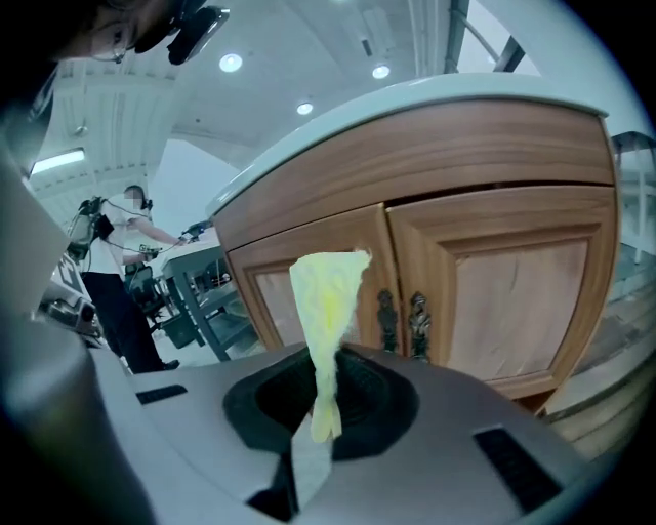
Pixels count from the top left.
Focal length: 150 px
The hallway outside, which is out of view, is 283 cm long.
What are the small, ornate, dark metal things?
Door handles
Depth to the surface at (319, 214), please. In millimetres, please. A rough figure will do. Answer in JSON.
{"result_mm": 149}
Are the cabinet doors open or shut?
Shut
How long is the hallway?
283 cm
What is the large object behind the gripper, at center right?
A wooden cabinet
distance camera the dark metal handles at (387, 307)
In millimetres, please. A rough figure will do. Answer in JSON.
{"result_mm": 146}
